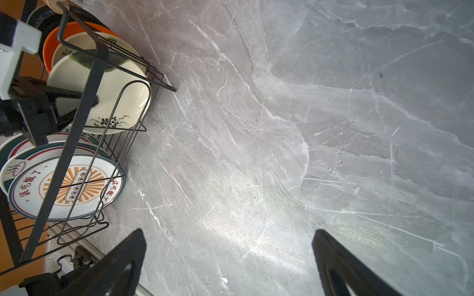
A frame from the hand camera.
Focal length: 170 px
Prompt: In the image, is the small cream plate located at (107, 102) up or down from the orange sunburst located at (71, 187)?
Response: up

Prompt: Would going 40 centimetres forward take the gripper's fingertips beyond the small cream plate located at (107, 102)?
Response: Yes.

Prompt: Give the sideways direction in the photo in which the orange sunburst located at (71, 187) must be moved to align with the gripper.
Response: right

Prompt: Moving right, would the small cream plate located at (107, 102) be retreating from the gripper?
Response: No.

